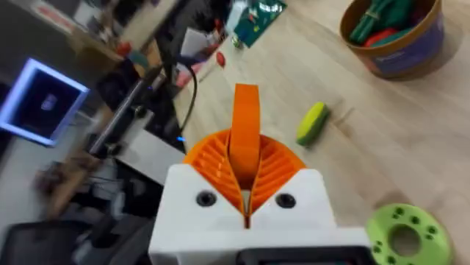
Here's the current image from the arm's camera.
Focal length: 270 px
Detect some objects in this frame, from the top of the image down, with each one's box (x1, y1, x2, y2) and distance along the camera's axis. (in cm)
- brown bucket: [340, 0, 444, 78], 38.6 cm
- dark green cloth: [374, 0, 413, 32], 40.6 cm
- small red object: [364, 28, 398, 47], 41.5 cm
- small red object: [216, 52, 225, 68], 90.2 cm
- green and yellow object: [296, 102, 330, 146], 48.5 cm
- green disc with holes: [366, 204, 452, 265], 30.4 cm

